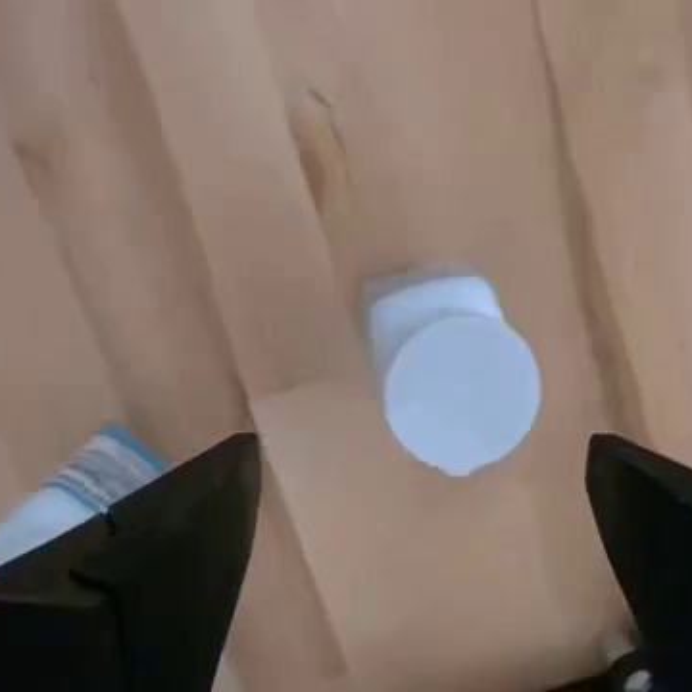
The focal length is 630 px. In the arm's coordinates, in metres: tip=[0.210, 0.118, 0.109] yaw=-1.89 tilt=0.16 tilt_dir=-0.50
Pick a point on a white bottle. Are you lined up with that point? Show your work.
White bottle: at (114, 468)
Where the gripper would land: (410, 390)
Offset right in the picture ≈ -0.092 m
Offset up in the picture ≈ -0.040 m
Picture right, in the arm's axes = (cos(yaw), sin(yaw)) = (cos(-1.89), sin(-1.89)) = (-0.314, -0.949)
Picture up, in the arm's axes = (-sin(yaw), cos(yaw)) = (0.949, -0.314)
Move = offset right × picture right + offset up × picture up = -0.092 × (-0.314, -0.949) + (-0.040) × (0.949, -0.314) = (-0.009, 0.100) m
Goal = tip + move = (0.210, 0.118) + (-0.009, 0.100) = (0.201, 0.218) m
Length of the move = √((-0.009)² + 0.100²) = 0.100 m
Lined up (within 0.02 m)? 0.100 ≥ 0.02, so no
